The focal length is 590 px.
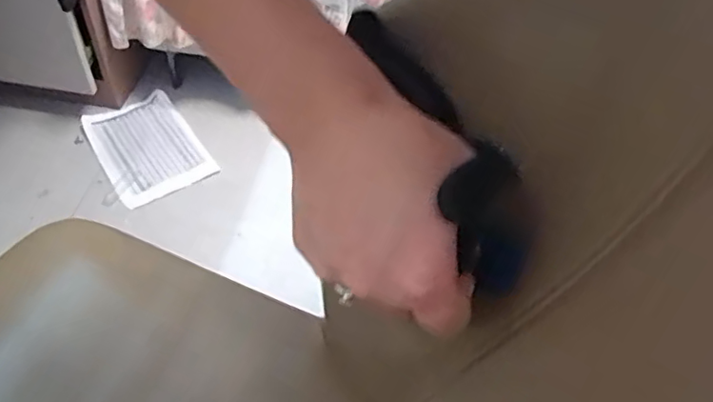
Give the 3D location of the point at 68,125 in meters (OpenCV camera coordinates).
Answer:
(-0.678, -0.179, 1.291)

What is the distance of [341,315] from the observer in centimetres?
42.1

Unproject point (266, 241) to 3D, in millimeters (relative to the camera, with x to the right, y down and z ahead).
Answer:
(-170, 75, 1075)

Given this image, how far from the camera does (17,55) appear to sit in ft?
3.61

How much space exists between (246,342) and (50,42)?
1012mm

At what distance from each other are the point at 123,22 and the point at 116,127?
0.776 feet

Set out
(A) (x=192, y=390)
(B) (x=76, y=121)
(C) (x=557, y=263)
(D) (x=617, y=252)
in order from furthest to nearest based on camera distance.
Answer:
(B) (x=76, y=121)
(A) (x=192, y=390)
(C) (x=557, y=263)
(D) (x=617, y=252)

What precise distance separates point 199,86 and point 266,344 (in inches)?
41.41

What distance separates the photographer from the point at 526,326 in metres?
0.27

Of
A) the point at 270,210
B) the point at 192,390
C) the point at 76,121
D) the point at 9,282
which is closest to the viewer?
the point at 192,390

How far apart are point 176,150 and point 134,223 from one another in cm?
19.7

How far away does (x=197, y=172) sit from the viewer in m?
1.18

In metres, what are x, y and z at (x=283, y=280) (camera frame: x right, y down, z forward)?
(-0.132, 0.141, 1.027)

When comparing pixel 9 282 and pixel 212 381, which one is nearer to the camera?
pixel 212 381

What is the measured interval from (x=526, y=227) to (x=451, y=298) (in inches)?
1.74

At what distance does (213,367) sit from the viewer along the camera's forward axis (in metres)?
0.45

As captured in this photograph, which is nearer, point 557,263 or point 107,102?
point 557,263

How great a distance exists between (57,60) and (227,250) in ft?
1.95

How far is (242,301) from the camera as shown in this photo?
1.571ft

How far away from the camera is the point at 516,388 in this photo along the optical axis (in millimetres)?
272

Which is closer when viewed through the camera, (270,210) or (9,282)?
(9,282)

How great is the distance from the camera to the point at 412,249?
0.24 meters

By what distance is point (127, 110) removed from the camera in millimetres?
1286
